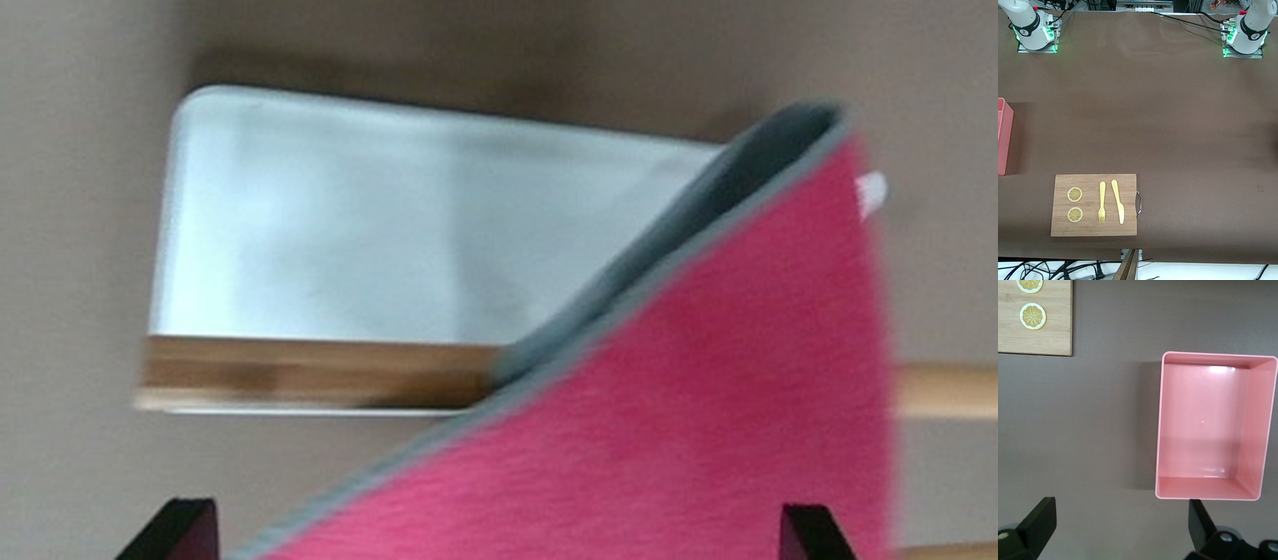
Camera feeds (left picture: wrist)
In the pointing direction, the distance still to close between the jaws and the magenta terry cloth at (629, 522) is 1.1 in.
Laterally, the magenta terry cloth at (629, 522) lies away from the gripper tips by 0.9 in right.
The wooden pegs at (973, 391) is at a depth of 10.2 in.
